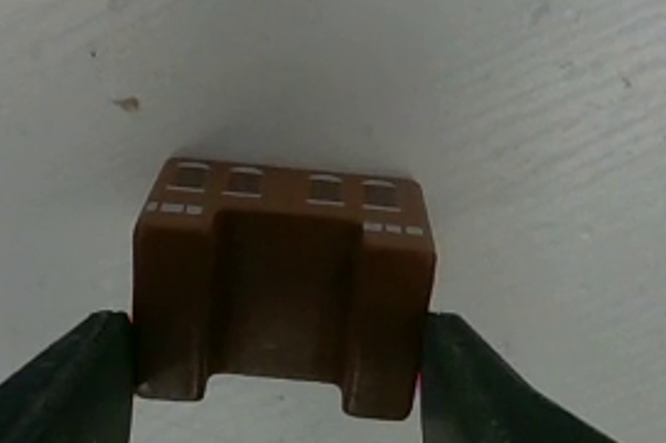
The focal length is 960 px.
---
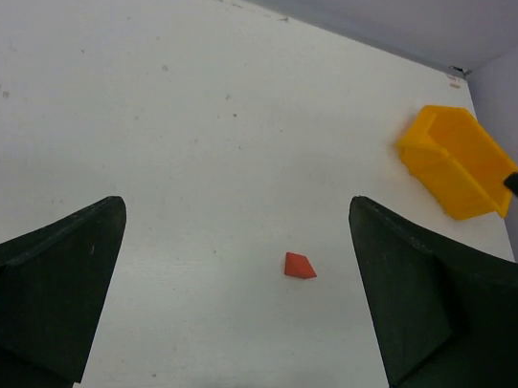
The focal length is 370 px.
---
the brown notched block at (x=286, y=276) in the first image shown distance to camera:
15.1cm
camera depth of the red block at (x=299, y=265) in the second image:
46.5cm
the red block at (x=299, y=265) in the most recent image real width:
2.8cm
